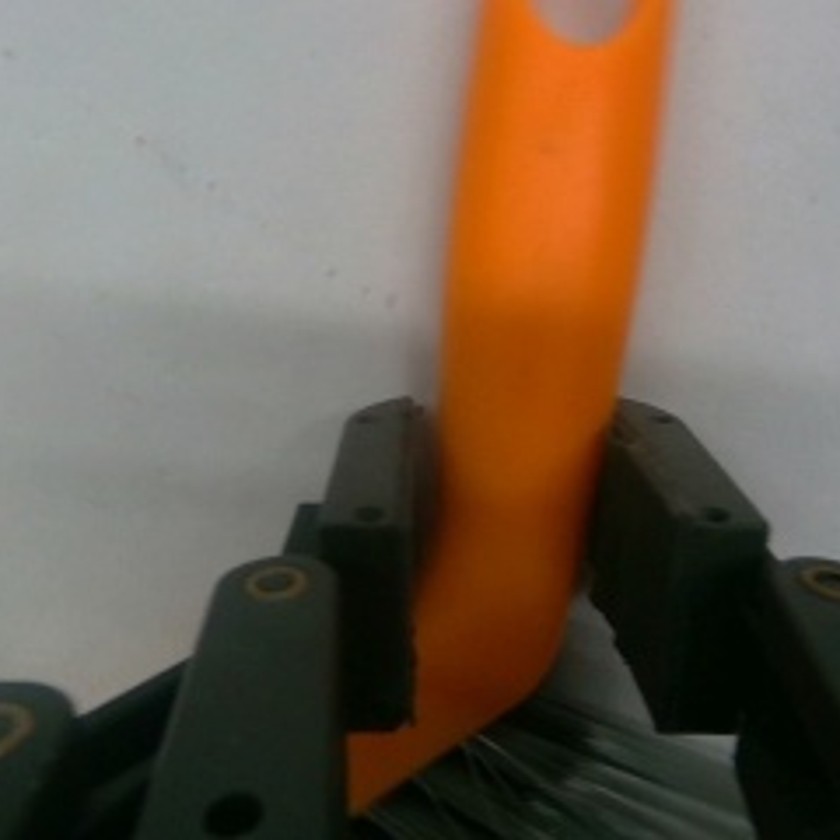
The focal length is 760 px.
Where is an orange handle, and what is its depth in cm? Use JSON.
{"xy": [561, 110], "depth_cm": 8.0}
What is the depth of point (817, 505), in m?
0.109
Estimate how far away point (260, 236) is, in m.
0.106
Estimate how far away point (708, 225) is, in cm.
10.5
